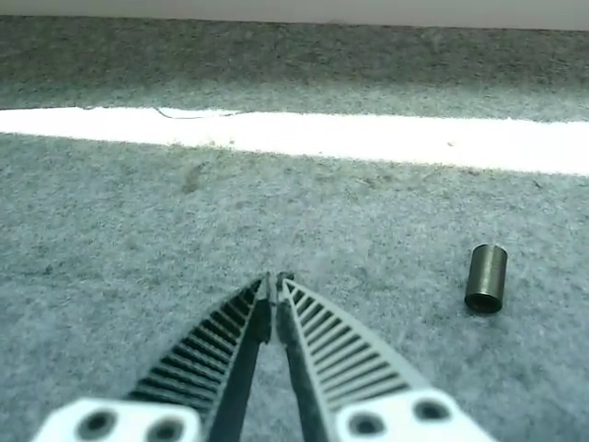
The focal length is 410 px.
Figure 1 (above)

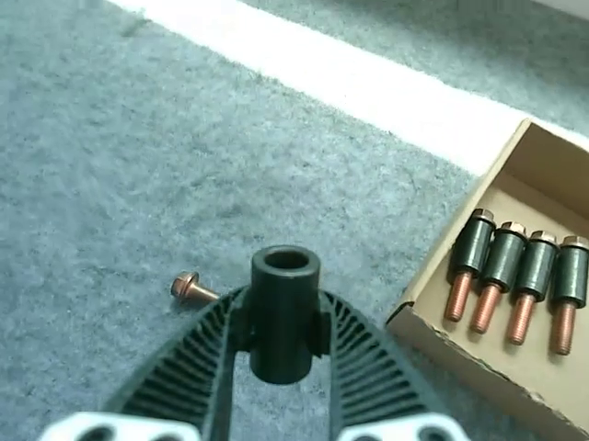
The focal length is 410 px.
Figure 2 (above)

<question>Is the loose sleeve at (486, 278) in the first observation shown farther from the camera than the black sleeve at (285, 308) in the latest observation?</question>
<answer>Yes.</answer>
